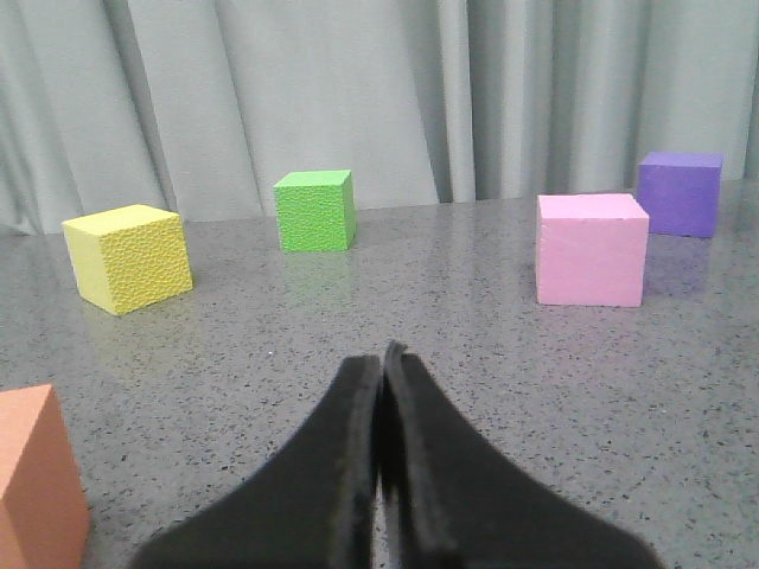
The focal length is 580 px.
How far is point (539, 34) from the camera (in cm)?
63.0
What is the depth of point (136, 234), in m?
0.406
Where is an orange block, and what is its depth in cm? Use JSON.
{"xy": [43, 506], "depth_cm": 18.1}
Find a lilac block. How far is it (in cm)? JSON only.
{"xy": [678, 184], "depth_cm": 48.4}
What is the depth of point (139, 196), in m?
0.624
